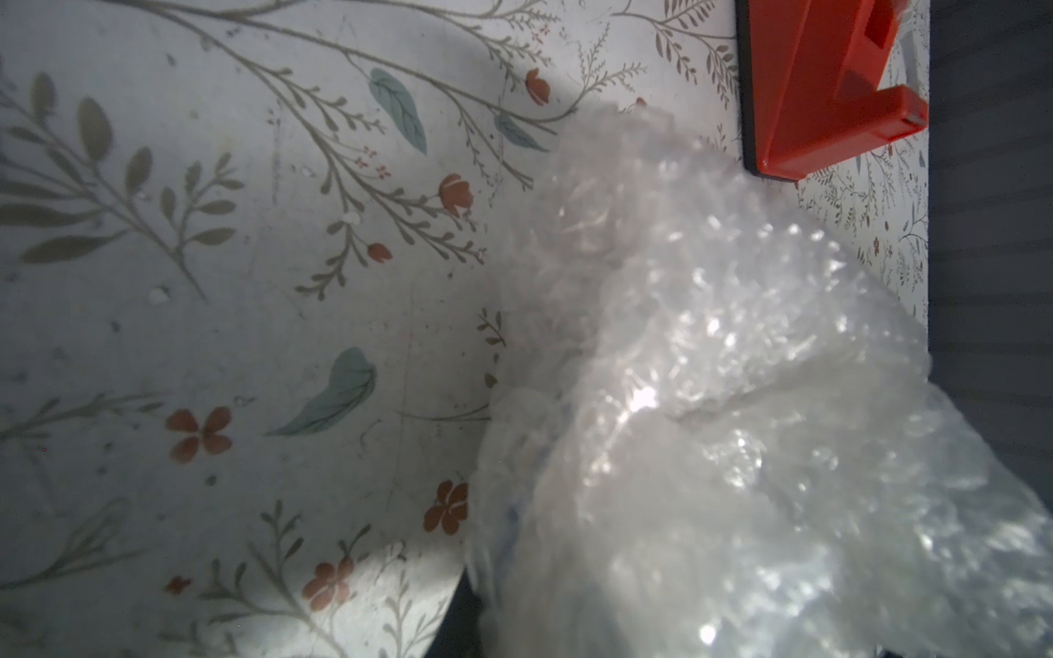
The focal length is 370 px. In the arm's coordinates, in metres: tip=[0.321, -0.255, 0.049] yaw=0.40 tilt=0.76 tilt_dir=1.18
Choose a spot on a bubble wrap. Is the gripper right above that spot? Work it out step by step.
Bubble wrap: pixel (718, 316)
Going straight down, the gripper lands at: (470, 494)
Gap right in the image ≈ 0.016 m
Gap up in the image ≈ 0.052 m
Image right, in the arm's axes = (cos(yaw), sin(yaw)) = (cos(0.40), sin(0.40)) = (0.921, 0.389)
Image up, in the arm's axes = (-sin(yaw), cos(yaw)) = (-0.389, 0.921)
Move = gap right · image right + gap up · image up = 0.016 · (0.921, 0.389) + 0.052 · (-0.389, 0.921) = (-0.005, 0.054) m
New position = tip + move = (0.321, -0.255) + (-0.005, 0.054) = (0.316, -0.201) m
Length of the move = √((-0.005)² + 0.054²) = 0.054 m
Lined up (within 0.02 m)? 0.054 ≥ 0.02, so no
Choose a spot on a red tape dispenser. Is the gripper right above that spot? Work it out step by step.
Red tape dispenser: pixel (813, 46)
Going straight down, the gripper lands at: (470, 494)
Gap right in the image ≈ 0.166 m
Gap up in the image ≈ 0.186 m
Image right, in the arm's axes = (cos(yaw), sin(yaw)) = (cos(0.40), sin(0.40)) = (0.921, 0.389)
Image up, in the arm's axes = (-sin(yaw), cos(yaw)) = (-0.389, 0.921)
Move = gap right · image right + gap up · image up = 0.166 · (0.921, 0.389) + 0.186 · (-0.389, 0.921) = (0.081, 0.236) m
New position = tip + move = (0.321, -0.255) + (0.081, 0.236) = (0.402, -0.019) m
Length of the move = √(0.081² + 0.236²) = 0.250 m
Lined up (within 0.02 m)? 0.250 ≥ 0.02, so no
